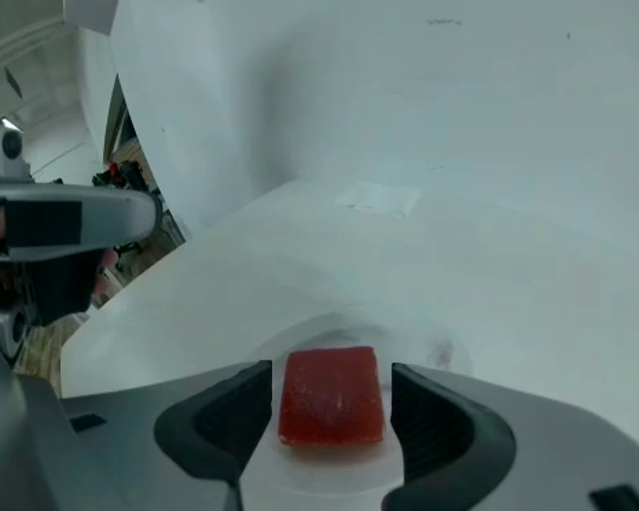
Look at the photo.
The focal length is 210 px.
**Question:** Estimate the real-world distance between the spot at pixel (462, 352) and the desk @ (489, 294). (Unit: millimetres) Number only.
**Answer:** 73

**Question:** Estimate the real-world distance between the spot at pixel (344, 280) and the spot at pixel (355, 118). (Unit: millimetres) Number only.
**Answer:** 303

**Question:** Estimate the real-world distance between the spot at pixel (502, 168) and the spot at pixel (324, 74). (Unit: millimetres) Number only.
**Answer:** 344

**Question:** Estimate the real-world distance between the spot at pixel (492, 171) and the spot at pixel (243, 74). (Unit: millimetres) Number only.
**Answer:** 575

